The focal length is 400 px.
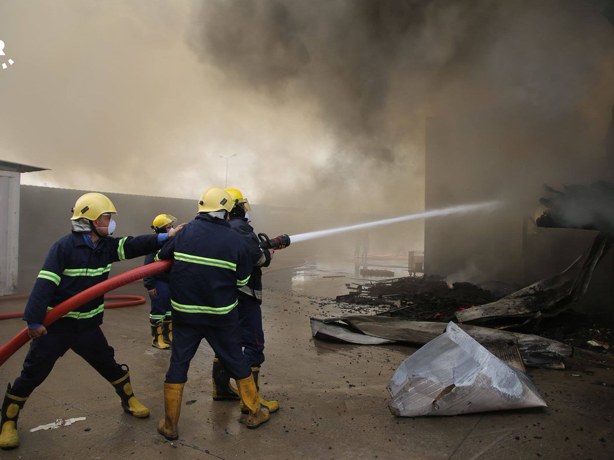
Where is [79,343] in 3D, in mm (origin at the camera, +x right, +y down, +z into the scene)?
(-1417, 708, 2477)

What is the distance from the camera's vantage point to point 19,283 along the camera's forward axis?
9867mm

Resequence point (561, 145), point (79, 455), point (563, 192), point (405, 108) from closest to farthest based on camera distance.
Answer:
point (79, 455)
point (563, 192)
point (561, 145)
point (405, 108)

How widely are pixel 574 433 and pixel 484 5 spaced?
1086cm

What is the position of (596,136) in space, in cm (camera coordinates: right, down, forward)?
(643, -208, 915)

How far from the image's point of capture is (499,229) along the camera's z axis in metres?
10.7

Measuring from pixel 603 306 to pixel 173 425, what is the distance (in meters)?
6.79

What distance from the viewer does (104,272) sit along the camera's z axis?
258 cm

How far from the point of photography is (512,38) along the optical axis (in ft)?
33.1

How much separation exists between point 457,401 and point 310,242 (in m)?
25.4

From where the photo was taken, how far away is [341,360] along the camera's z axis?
13.6 feet

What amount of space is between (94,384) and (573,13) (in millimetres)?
11854

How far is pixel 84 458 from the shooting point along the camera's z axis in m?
2.18

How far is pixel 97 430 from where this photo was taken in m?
2.50

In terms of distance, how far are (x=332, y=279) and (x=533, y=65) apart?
7493 mm

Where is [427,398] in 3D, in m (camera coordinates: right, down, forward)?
(0.79, 1.11, 2.68)

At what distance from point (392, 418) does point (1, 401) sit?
284 cm

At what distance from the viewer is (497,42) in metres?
10.4

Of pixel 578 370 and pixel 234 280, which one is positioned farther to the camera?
pixel 578 370

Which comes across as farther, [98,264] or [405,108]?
[405,108]

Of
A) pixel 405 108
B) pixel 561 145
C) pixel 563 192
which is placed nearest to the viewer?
pixel 563 192

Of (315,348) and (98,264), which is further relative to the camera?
(315,348)

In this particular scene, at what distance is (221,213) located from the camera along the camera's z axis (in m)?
2.64
